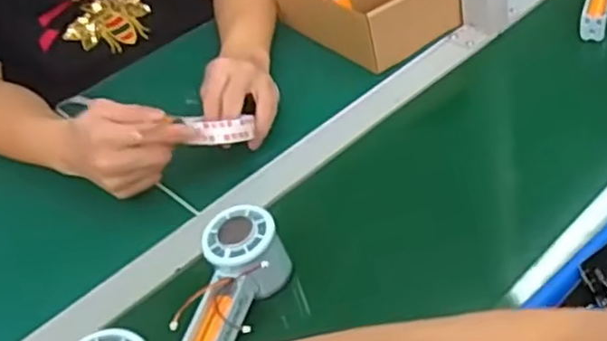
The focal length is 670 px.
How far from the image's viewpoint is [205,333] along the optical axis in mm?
506

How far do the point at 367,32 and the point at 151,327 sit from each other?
0.369 meters

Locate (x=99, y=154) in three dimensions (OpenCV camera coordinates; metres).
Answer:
(-0.171, -0.012, 0.625)

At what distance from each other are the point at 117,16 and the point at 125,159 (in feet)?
1.397

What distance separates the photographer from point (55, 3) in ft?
3.166

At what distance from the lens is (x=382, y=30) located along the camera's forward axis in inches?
28.23

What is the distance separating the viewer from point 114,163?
63.0 centimetres

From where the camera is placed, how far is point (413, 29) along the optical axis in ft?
2.436

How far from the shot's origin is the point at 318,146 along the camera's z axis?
2.322ft

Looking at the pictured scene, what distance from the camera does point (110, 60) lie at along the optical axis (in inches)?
39.12

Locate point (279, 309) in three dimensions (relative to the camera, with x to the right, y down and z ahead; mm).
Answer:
(-17, 123, 590)

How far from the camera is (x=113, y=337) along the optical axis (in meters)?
0.478

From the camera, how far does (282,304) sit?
0.589 metres

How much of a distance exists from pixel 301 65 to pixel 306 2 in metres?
0.088

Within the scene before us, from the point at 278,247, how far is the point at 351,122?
8.31 inches

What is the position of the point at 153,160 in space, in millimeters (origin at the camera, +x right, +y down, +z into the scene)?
(-131, -7, 646)
